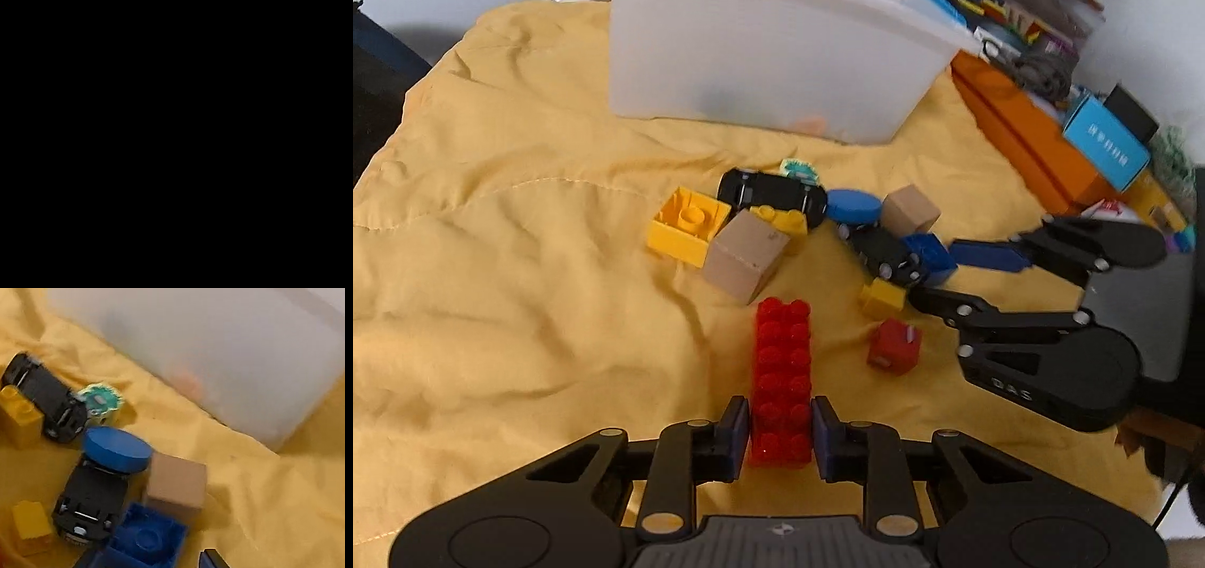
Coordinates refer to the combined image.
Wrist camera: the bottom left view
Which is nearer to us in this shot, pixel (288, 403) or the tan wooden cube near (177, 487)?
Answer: the tan wooden cube near (177, 487)
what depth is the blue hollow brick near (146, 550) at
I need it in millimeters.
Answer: 166 millimeters
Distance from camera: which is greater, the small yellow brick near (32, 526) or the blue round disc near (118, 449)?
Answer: the blue round disc
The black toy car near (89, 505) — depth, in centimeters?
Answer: 17.3 centimeters
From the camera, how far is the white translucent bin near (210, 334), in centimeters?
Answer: 24.7 centimeters
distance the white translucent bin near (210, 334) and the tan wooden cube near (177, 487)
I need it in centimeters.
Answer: 11.1 centimeters
